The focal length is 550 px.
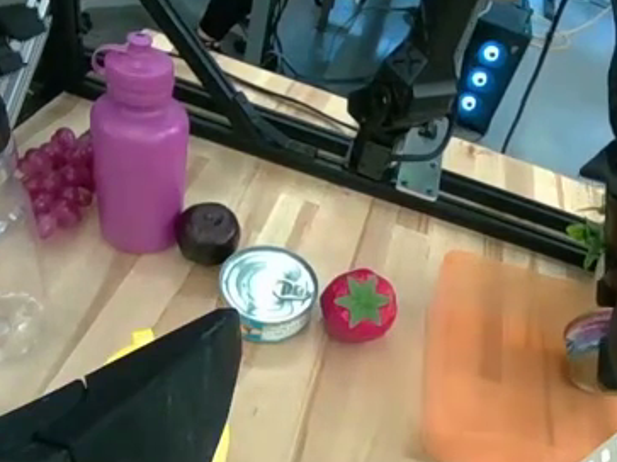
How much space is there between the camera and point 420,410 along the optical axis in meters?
0.46

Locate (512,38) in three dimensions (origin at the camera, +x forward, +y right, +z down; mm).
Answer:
(2133, 819, -774)

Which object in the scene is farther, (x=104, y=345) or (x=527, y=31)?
(x=527, y=31)

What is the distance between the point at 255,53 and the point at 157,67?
1.39m

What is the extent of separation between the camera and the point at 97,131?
0.45 meters

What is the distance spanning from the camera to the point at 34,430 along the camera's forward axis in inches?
2.58

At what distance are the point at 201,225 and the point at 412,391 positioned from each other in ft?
0.77

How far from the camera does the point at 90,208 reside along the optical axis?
55.7 centimetres

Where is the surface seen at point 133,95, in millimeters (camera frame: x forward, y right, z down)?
(425, -125, -98)

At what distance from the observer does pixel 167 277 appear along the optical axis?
1.685ft

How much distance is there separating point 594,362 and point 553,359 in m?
0.05

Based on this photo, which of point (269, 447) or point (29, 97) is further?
point (29, 97)

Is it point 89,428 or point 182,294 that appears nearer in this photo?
point 89,428

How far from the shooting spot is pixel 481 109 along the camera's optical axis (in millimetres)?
2347

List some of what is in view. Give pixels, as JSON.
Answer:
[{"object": "can", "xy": [590, 349]}]

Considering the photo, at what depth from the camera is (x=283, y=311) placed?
0.47m

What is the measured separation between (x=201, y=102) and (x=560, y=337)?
48.6 cm

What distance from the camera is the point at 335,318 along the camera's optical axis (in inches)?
18.26
